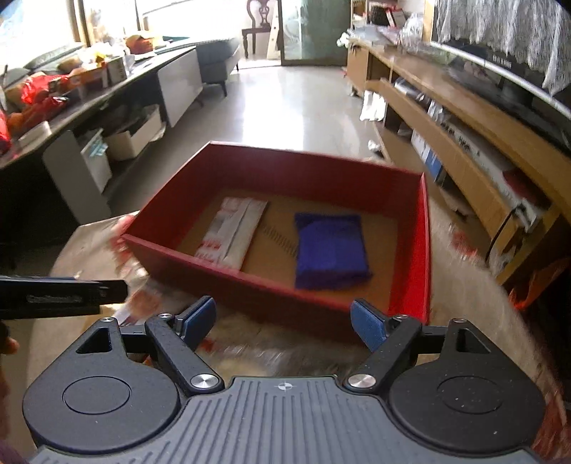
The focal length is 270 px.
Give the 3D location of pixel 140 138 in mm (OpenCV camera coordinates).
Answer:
(-496, -351, 768)

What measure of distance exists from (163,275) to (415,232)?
10.09 inches

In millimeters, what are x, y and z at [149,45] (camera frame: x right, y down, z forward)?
(-900, -1300, 1236)

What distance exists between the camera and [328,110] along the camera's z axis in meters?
1.262

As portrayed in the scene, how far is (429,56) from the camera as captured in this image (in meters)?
0.737

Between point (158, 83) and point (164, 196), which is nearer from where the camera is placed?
point (164, 196)

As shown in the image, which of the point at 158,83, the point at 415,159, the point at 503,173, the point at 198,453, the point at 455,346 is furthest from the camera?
the point at 158,83

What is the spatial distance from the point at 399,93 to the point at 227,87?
1.474 meters

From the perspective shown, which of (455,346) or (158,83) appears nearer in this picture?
(455,346)

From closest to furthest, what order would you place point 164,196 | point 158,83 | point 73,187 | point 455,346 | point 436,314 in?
point 455,346
point 436,314
point 164,196
point 73,187
point 158,83

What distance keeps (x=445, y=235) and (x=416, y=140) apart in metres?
0.566

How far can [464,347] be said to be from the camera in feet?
0.239

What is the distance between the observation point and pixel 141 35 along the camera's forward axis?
1.176 meters

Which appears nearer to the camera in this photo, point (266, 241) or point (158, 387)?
point (158, 387)

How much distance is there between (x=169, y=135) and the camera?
1148 mm

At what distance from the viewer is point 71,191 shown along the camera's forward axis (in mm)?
441

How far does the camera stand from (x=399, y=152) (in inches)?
28.28

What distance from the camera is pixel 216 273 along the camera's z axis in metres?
0.196

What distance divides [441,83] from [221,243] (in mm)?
588

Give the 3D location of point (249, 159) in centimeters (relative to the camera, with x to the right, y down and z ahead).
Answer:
(-4.6, -10.4, 32.7)

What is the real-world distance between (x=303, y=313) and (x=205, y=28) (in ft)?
12.131

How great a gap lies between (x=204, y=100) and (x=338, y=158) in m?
1.557

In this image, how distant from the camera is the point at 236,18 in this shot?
8.043ft
